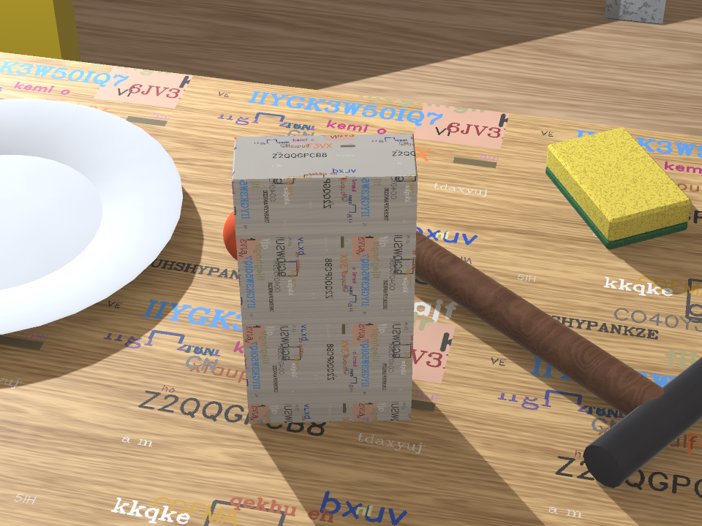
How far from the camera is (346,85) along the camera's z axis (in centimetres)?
275.3

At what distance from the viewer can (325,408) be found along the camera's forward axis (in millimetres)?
844

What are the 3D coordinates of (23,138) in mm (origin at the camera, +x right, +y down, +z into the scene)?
(-231, -88, 1054)

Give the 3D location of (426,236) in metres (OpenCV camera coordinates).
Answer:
(0.050, -0.018, 0.980)

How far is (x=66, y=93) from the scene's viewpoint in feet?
3.651

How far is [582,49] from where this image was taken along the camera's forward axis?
284.3 cm

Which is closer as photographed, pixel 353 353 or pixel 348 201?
pixel 348 201

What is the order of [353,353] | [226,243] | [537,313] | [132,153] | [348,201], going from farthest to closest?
1. [132,153]
2. [226,243]
3. [537,313]
4. [353,353]
5. [348,201]

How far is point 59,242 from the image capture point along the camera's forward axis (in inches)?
38.25

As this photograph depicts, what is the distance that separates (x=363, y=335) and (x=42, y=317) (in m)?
0.214

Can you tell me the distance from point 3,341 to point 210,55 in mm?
1981

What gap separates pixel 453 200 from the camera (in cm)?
100.9

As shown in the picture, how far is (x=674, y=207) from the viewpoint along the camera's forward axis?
96.5 centimetres

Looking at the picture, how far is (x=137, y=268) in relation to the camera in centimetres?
93.4

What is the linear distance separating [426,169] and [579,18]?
1.978m

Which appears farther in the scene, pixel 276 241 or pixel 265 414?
pixel 265 414

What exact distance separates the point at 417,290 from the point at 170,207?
0.175m
